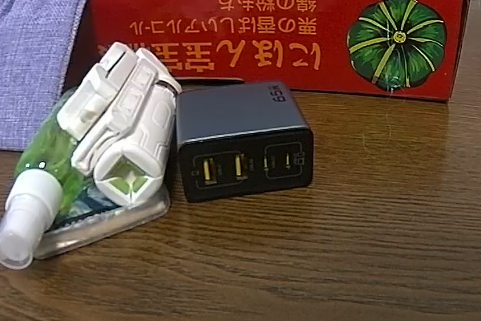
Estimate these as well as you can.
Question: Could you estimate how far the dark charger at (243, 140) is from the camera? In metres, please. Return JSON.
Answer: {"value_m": 0.206}

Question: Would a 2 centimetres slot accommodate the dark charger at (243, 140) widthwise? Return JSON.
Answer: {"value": false}

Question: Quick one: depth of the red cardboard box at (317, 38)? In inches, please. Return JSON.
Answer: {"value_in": 11.1}

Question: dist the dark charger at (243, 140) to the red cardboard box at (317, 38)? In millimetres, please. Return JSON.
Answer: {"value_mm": 112}

